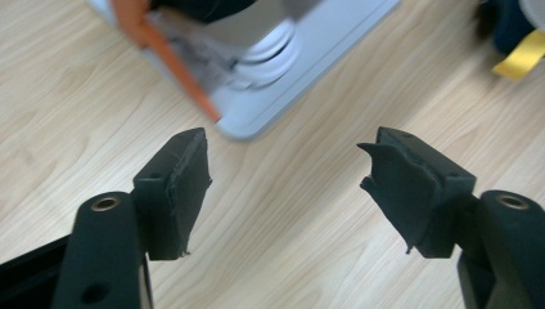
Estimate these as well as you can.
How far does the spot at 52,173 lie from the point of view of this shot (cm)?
About 24.1 centimeters.
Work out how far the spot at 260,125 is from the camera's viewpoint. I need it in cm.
About 23.9 centimeters.
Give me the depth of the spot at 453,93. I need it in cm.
About 25.6 centimeters.
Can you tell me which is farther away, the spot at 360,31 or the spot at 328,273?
The spot at 360,31.
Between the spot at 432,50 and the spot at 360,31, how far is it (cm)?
About 7.3 centimeters.
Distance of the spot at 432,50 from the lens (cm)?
About 27.1 centimeters.
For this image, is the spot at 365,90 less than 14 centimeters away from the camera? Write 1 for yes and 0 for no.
0
